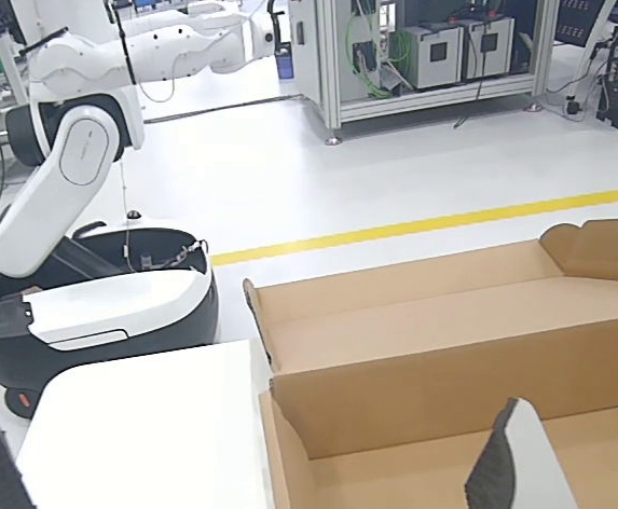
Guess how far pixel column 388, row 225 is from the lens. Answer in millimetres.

roughly 2250 mm

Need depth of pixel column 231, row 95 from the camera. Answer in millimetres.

roughly 4190 mm

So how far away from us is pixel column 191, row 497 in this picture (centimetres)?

roughly 31.2 cm

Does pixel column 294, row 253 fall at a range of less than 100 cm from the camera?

no

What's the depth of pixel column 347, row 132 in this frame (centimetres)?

roughly 323.8 cm

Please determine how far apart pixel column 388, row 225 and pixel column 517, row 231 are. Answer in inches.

roughly 18.6 in

